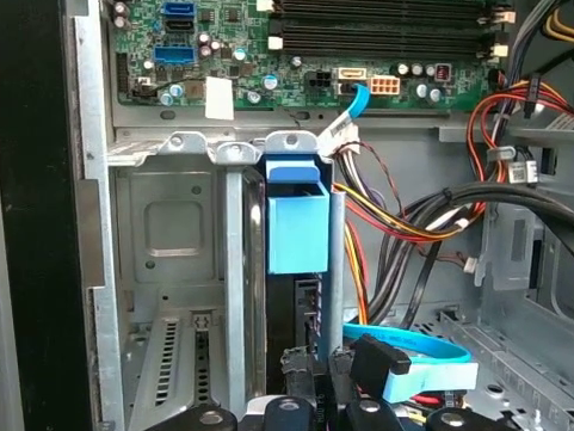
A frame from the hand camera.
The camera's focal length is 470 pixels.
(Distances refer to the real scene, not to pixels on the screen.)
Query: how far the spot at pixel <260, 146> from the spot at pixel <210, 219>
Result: about 16.5 cm
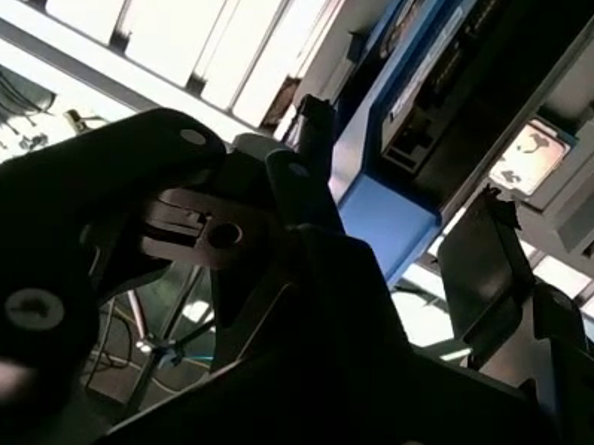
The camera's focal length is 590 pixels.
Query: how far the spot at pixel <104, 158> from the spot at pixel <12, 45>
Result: about 23.3 cm
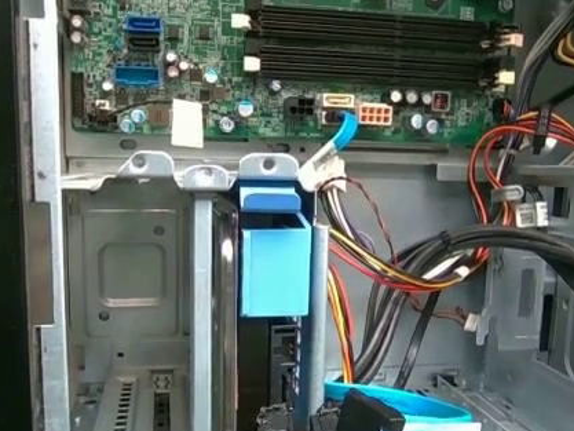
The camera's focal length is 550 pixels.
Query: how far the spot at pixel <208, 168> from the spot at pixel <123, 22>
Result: about 16.0 cm
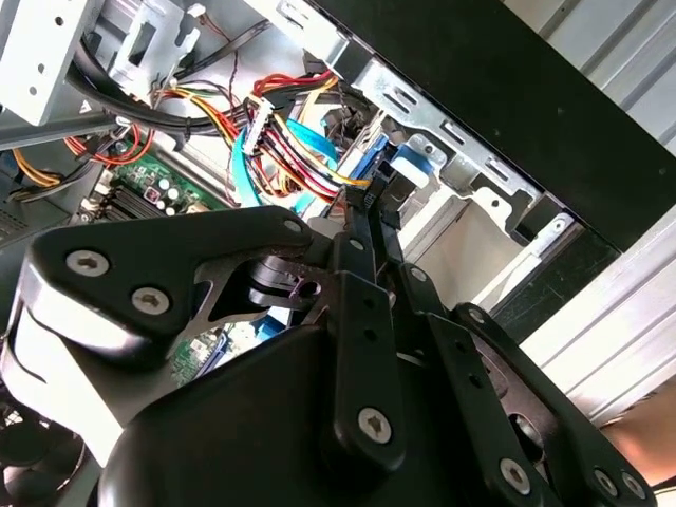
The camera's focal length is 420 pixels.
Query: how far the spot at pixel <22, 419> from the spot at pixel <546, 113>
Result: about 42.2 cm
